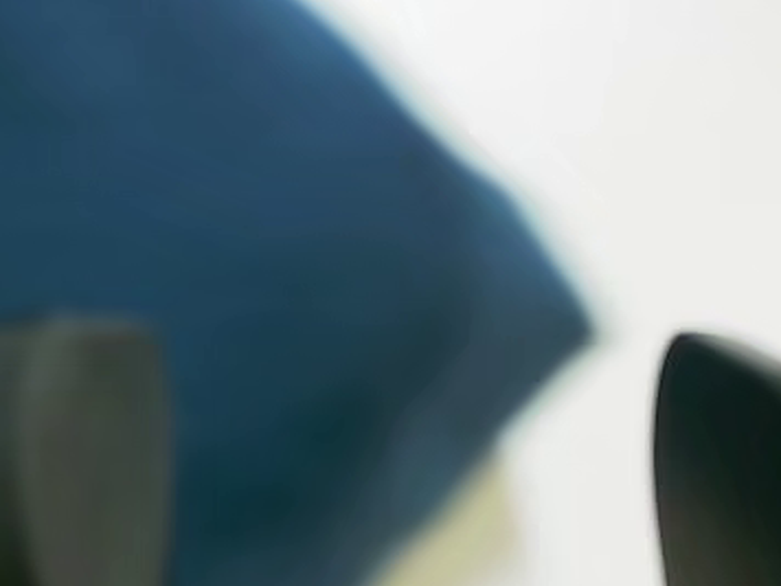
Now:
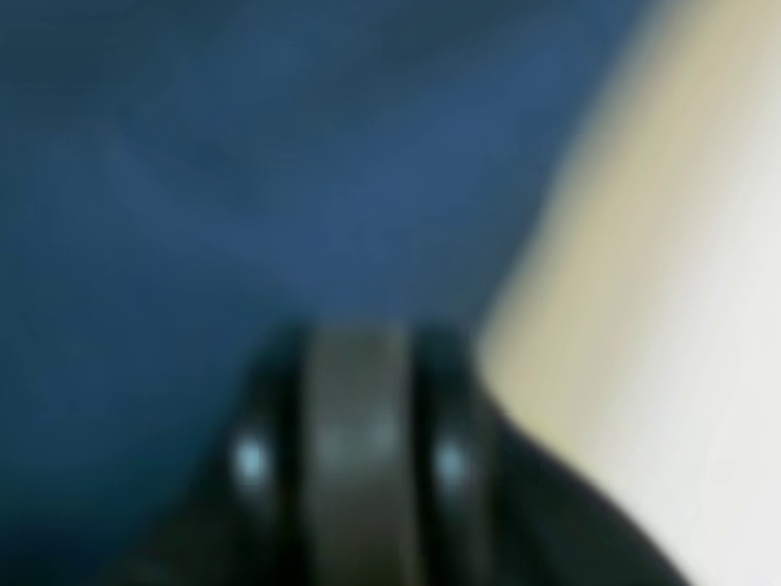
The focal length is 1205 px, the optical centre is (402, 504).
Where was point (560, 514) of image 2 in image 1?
on the gripper
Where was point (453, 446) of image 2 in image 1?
moved
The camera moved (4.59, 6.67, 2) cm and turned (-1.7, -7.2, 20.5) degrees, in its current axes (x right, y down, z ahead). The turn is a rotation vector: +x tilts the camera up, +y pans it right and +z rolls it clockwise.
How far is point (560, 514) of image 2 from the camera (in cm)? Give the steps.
Match in image 1: it moves with the camera, so can't triangulate
Depth by eye ≈ 9.2 cm
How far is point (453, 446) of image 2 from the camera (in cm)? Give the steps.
Match in image 1: it moved, so can't triangulate
Depth by eye ≈ 9.1 cm
